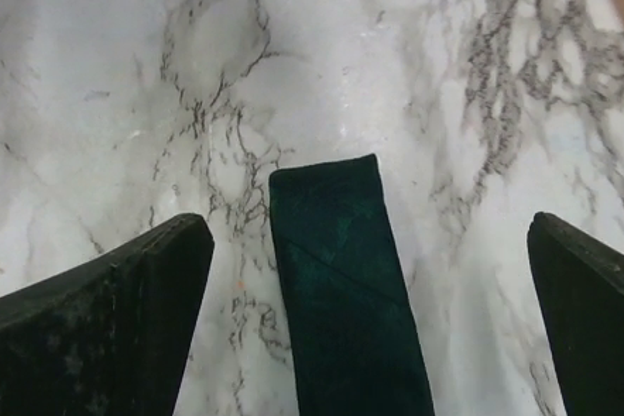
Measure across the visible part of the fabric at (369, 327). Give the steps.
True size ≈ 3.6 cm
Edges: (291, 339), (414, 321)
Size in the image = √((414 − 291)² + (339 − 321)²) = 124 px
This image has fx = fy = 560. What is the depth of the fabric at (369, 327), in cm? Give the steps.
Depth = focal length × true size ÷ size in the image = 560 × 3.6 ÷ 124 = 16.3 cm
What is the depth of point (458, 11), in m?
0.23
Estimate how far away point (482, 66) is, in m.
0.23
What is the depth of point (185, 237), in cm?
13.2
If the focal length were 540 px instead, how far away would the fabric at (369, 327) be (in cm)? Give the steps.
Depth = focal length × true size ÷ size in the image = 540 × 3.6 ÷ 124 = 15.7 cm
